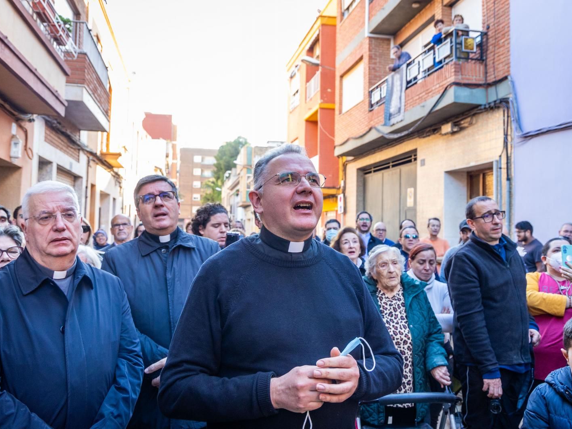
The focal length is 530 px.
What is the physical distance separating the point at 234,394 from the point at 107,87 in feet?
44.6

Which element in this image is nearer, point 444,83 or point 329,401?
point 329,401

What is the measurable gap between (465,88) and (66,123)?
943 cm

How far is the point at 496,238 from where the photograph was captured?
167 inches

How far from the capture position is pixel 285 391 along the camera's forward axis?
1888 millimetres

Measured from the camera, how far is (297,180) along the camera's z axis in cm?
231

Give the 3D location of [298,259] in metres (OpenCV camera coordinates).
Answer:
(0.05, 0.19, 2.27)

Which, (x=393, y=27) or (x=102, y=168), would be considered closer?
(x=393, y=27)

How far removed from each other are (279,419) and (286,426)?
1.6 inches

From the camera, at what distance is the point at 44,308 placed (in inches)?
101

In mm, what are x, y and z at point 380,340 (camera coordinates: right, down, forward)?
(432, 574, 2400)

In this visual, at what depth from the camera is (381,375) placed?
7.20 feet

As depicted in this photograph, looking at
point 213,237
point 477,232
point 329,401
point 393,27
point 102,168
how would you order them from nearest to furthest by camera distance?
point 329,401
point 477,232
point 213,237
point 393,27
point 102,168

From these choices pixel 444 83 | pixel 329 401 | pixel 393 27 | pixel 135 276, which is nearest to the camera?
pixel 329 401

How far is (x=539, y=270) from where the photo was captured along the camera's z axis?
21.3 feet

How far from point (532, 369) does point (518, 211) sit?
19.4 ft

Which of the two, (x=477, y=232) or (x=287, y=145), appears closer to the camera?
(x=287, y=145)

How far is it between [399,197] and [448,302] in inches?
386

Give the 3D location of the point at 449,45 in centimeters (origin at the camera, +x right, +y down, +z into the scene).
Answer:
(339, -349, 1092)

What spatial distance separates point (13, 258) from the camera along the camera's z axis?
3650 mm

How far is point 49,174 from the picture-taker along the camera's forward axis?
12.0 metres

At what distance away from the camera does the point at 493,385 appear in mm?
3964

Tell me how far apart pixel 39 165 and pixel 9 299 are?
10422mm
